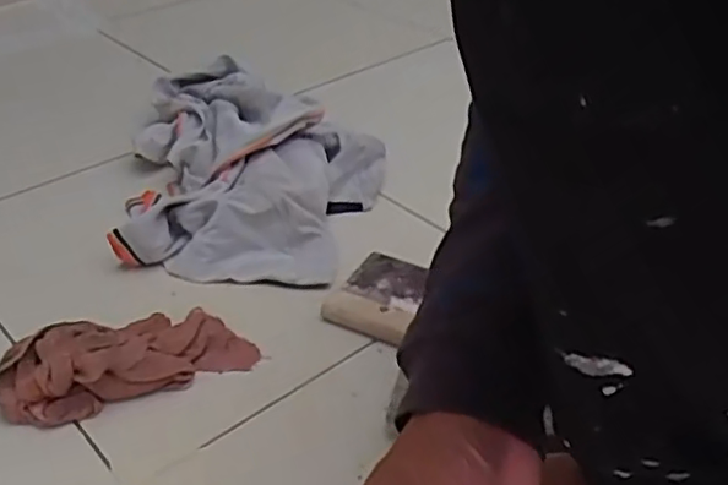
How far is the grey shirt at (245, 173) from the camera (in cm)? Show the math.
Opposite edges: (134, 136), (375, 202)
Actual size ≈ 26.1 cm
Apparent size = √((375 − 134)² + (202 − 136)²) = 250 px
Focal length ≈ 740 px
Distance = focal length × actual size / apparent size = 740 × 26.1 / 250 = 77.3 cm
